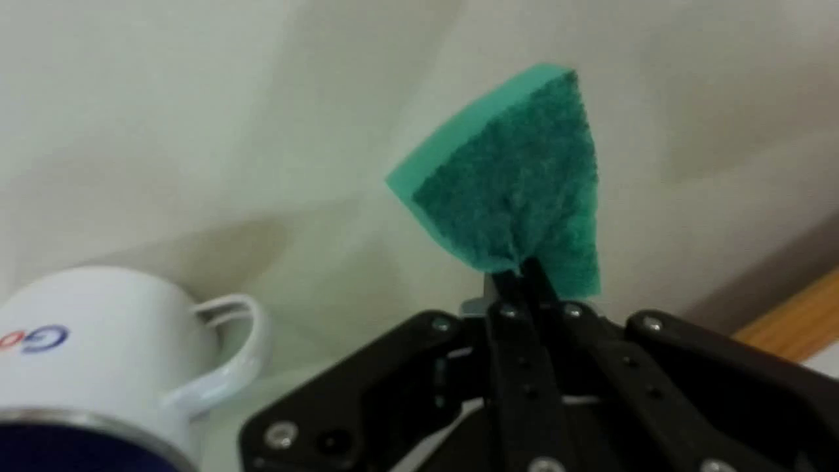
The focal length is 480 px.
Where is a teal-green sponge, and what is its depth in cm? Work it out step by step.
Location: (493, 184)
Edges: (461, 259), (593, 146)
Apparent size = sqrt((593 - 461)^2 + (259 - 146)^2) = 174 px
True size: about 5.3 cm
Distance = focal length * true size / apparent size = 480 * 5.3 / 174 = 14.6 cm
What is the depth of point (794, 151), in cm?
27.1
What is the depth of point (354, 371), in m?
0.102
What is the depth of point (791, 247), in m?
0.313
